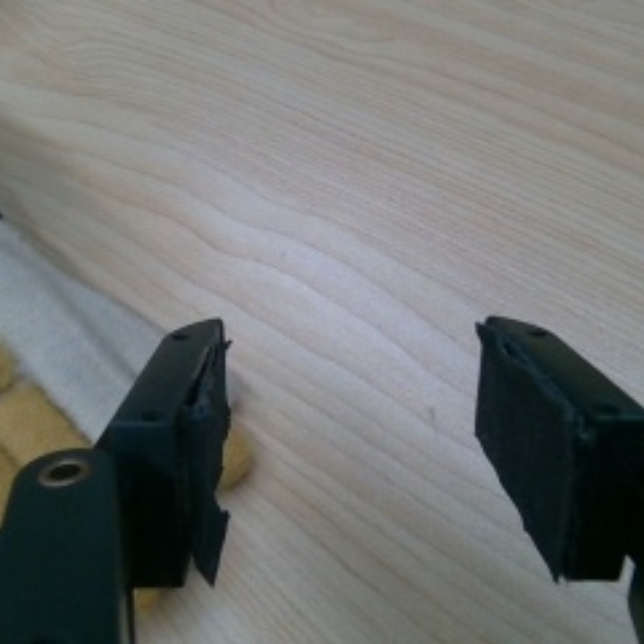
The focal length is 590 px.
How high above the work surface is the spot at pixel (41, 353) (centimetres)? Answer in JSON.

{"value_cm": 2.8}

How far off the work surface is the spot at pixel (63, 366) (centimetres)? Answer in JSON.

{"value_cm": 2.7}

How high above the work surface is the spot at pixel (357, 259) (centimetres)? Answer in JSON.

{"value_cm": 0.0}

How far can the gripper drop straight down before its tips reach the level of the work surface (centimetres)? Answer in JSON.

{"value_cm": 6.1}

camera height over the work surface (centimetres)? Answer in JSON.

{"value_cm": 16.1}

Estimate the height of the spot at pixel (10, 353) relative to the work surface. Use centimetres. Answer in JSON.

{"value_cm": 3.1}

